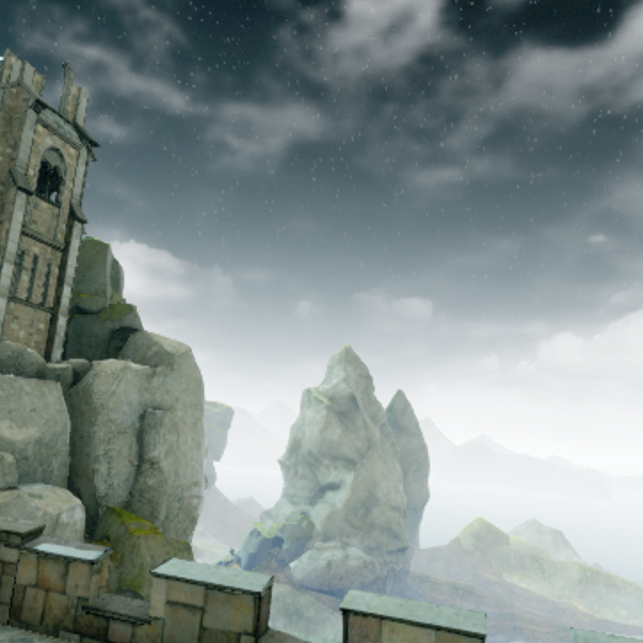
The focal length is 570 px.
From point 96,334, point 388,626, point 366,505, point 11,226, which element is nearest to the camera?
point 388,626

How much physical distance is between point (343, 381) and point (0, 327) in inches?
2194

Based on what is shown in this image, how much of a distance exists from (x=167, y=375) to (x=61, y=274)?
7968 millimetres

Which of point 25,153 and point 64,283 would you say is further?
point 64,283

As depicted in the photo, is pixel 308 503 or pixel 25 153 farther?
pixel 308 503

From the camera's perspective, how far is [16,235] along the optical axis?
25998 millimetres

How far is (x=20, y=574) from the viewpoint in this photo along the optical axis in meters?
12.0

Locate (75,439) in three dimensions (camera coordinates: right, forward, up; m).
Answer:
(-11.27, 25.27, -5.33)

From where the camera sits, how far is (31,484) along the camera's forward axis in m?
21.9

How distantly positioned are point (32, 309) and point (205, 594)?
21838 mm

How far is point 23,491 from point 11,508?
82 cm

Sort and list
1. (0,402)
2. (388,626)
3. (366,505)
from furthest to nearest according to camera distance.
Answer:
(366,505) → (0,402) → (388,626)

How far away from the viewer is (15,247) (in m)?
25.9

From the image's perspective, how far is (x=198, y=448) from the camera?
30.9m

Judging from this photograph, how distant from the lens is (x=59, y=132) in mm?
29019

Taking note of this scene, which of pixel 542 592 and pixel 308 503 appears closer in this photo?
pixel 308 503

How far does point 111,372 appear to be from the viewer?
26.4m

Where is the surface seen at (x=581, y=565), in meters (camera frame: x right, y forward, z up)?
(34.61, 82.94, -32.73)

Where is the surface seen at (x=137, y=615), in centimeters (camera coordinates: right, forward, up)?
(-364, 1117, -570)

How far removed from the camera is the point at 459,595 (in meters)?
70.9

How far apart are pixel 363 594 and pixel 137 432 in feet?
64.1

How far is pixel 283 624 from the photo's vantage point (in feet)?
188

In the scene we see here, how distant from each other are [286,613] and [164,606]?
5262 cm
